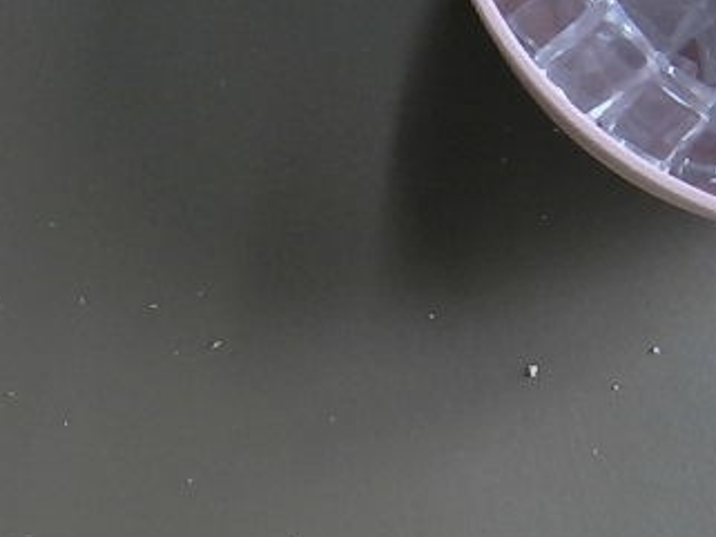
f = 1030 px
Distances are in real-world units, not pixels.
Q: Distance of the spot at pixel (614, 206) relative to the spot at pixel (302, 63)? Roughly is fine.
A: 11 centimetres
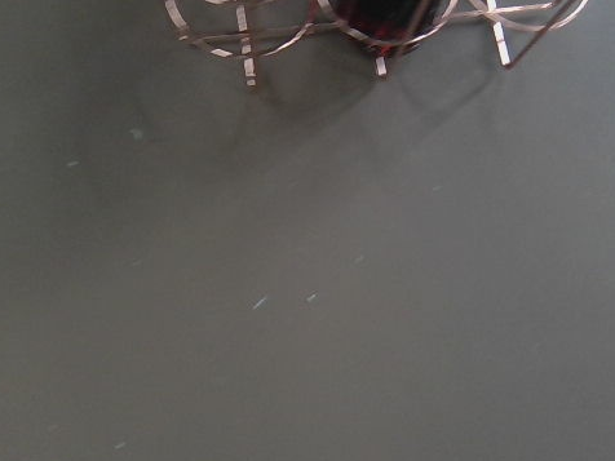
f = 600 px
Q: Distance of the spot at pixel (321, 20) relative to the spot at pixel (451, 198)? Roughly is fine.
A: 15 centimetres
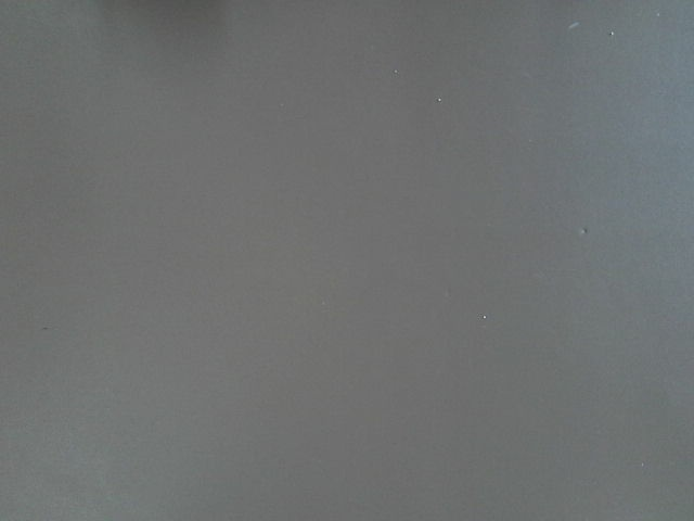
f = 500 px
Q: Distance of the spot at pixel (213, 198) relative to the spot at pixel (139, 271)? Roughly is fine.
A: 8 centimetres
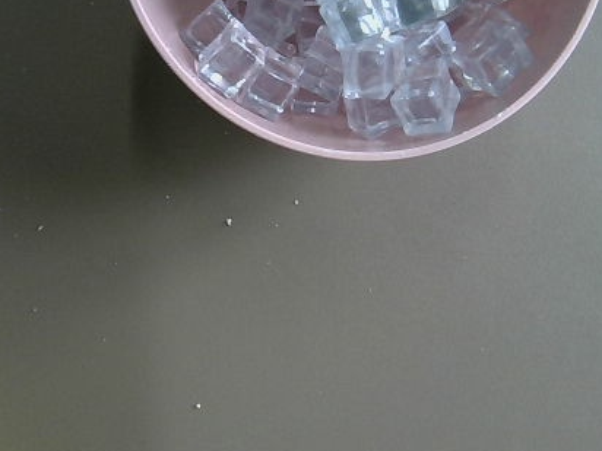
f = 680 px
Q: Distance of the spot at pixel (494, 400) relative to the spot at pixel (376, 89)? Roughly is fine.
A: 19 centimetres
